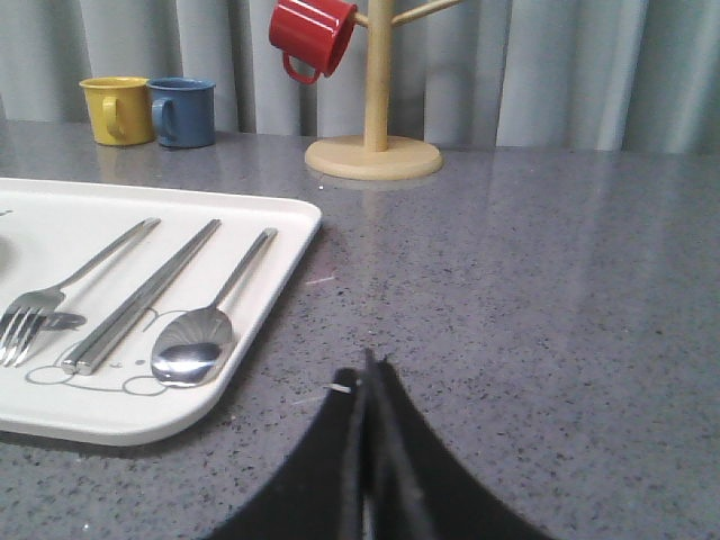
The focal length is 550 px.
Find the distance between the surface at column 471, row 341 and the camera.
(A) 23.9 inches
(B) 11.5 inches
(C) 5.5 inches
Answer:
(B) 11.5 inches
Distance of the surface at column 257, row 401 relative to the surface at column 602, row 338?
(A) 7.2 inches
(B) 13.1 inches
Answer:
(A) 7.2 inches
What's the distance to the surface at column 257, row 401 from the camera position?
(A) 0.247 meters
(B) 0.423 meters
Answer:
(A) 0.247 meters
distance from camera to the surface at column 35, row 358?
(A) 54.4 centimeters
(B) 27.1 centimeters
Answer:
(B) 27.1 centimeters
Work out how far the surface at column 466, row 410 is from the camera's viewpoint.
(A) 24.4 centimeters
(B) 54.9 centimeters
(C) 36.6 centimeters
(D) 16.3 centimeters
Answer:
(A) 24.4 centimeters
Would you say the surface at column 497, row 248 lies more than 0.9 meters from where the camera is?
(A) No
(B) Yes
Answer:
(A) No
